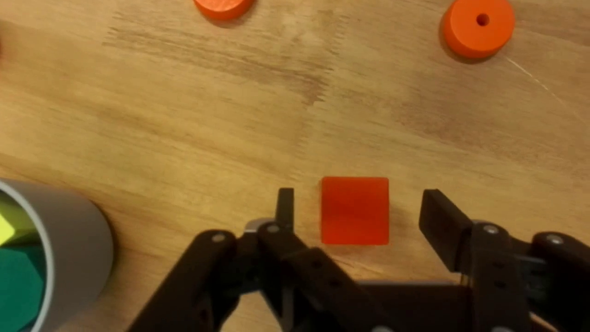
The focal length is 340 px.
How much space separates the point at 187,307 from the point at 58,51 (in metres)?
0.195

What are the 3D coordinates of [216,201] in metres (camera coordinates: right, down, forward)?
(-0.046, 0.020, 0.194)

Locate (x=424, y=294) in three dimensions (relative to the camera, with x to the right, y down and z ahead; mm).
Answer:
(35, 35, 92)

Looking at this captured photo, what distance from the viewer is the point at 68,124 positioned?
19.9cm

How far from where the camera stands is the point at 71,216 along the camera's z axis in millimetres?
158

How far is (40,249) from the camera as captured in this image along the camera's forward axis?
16.4 centimetres

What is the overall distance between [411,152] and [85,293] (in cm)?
18.3

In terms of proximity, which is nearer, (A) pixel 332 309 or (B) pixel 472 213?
(A) pixel 332 309

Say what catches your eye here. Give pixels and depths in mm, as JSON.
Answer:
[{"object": "orange block", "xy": [355, 211], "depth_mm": 163}, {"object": "yellow block", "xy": [7, 231], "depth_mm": 155}, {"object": "green block", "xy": [18, 286], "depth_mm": 151}]

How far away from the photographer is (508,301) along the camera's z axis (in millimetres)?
79

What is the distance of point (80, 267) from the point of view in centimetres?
15.3

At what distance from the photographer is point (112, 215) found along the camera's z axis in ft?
0.641

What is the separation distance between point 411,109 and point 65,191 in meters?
0.194

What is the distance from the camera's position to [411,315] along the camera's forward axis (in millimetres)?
84

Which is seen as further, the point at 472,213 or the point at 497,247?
the point at 472,213

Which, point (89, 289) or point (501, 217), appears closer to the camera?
point (89, 289)

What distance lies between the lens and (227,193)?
7.65 inches

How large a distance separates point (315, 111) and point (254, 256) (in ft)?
0.346
